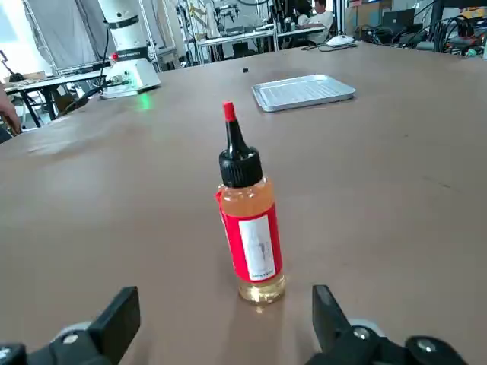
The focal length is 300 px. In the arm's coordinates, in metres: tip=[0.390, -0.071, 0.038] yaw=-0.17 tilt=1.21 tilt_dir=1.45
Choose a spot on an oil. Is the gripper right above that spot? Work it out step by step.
Oil: at (251, 232)
Spot straight below the gripper: (240, 337)
Error right in the picture ~ 0.016 m
Error up in the picture ~ 0.021 m
Picture right, in the arm's axes = (cos(yaw), sin(yaw)) = (cos(-0.17), sin(-0.17)) = (0.986, -0.169)
Picture up, in the arm's axes = (-sin(yaw), cos(yaw)) = (0.169, 0.986)
Move = error right * picture right + error up * picture up = 0.016 * (0.986, -0.169) + 0.021 * (0.169, 0.986) = (0.019, 0.018) m
New position = tip + move = (0.390, -0.071) + (0.019, 0.018) = (0.409, -0.053) m
Distance to move = sqrt(0.019**2 + 0.018**2) = 0.026 m
Lined up (within 0.02 m)? 0.026 >= 0.02, so no
